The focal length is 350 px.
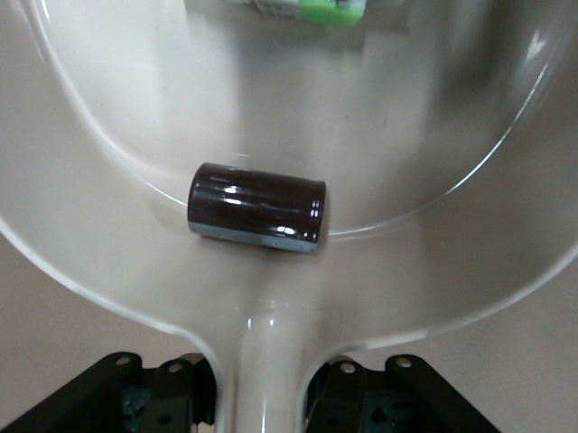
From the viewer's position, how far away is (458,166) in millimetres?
171

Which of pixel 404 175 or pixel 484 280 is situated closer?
pixel 484 280

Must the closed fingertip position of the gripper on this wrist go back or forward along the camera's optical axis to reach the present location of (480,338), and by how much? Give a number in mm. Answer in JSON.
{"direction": "forward", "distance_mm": 25}

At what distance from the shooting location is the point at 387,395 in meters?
0.108

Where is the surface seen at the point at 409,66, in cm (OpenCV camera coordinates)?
(5.6, -7.3, 16.4)

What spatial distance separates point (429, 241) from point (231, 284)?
9.3 cm

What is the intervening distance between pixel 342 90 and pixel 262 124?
4.3 cm

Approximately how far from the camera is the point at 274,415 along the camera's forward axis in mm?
115

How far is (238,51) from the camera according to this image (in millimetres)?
164

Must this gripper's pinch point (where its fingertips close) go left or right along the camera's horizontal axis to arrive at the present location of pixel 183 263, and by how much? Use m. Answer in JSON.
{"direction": "left", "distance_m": 0.040}

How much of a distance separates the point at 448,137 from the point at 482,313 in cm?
8.8

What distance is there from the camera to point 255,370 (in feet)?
0.413

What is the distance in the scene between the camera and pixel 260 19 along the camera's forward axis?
158 mm

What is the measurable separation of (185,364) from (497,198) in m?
0.144

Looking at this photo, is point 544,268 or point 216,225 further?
point 216,225

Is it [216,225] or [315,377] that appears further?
[216,225]

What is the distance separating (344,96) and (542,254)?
4.23 inches

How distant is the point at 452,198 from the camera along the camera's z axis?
0.559ft

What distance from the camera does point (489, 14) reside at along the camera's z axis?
0.493ft

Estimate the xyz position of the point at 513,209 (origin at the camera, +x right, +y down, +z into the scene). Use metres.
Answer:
(0.092, -0.004, 0.145)

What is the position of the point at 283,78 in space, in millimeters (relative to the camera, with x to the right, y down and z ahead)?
(-4, -69, 169)

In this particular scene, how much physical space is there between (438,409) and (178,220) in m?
0.140

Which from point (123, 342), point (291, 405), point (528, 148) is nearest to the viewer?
point (291, 405)

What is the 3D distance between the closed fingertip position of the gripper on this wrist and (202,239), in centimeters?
6.4

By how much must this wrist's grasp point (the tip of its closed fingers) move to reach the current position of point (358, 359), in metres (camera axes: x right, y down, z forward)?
(0.048, 0.017, 0.035)

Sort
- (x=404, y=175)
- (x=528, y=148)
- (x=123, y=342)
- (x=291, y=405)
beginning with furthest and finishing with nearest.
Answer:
(x=123, y=342) → (x=404, y=175) → (x=528, y=148) → (x=291, y=405)

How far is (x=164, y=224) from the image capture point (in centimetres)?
17.6
